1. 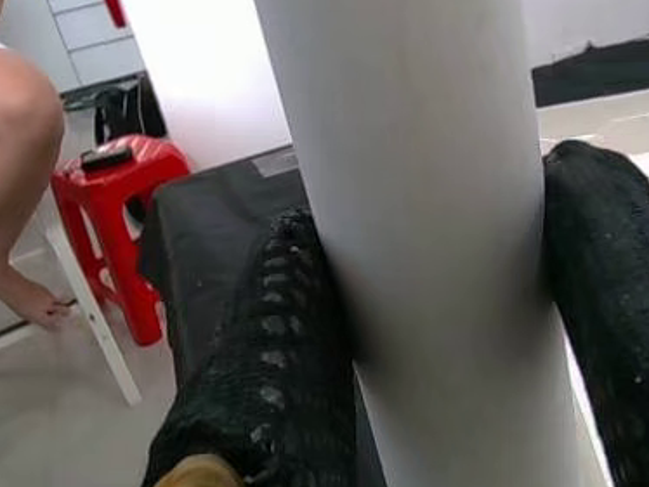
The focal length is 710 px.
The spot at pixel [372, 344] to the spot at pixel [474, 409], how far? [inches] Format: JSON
{"result_in": 0.6}
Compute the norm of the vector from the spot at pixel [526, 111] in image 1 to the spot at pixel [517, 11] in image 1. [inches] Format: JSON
{"result_in": 0.4}
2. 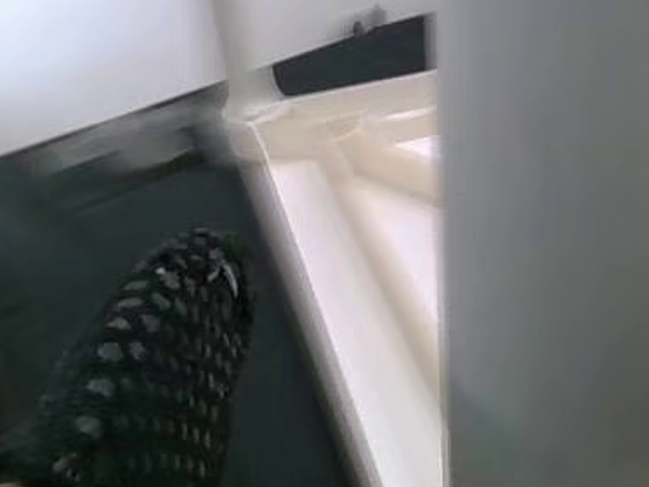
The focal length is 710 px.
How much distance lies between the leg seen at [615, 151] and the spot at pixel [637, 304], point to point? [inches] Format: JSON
{"result_in": 0.6}
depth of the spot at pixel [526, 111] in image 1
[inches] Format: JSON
{"result_in": 3.0}
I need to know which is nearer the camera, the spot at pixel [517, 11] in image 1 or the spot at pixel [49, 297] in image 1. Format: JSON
{"result": "spot at pixel [517, 11] in image 1"}
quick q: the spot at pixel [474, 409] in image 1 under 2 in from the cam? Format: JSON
{"result": false}
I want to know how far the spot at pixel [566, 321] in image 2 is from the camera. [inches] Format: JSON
{"result_in": 2.8}
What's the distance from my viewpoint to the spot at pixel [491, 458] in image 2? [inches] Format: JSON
{"result_in": 3.4}
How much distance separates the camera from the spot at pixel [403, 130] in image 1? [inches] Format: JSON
{"result_in": 2.8}
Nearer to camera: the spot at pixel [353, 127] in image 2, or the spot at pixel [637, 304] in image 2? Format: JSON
{"result": "spot at pixel [637, 304] in image 2"}
